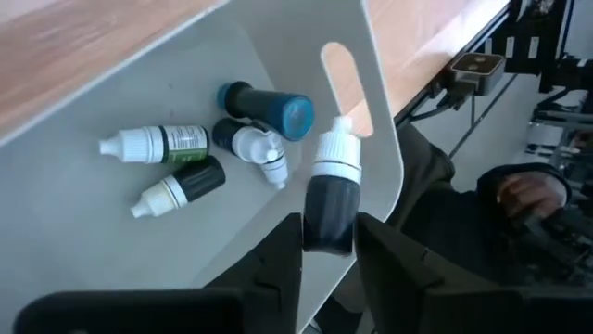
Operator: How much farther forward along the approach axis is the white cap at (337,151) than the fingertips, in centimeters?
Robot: 0.5 cm
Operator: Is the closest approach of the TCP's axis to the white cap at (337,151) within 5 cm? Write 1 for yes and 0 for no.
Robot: 1
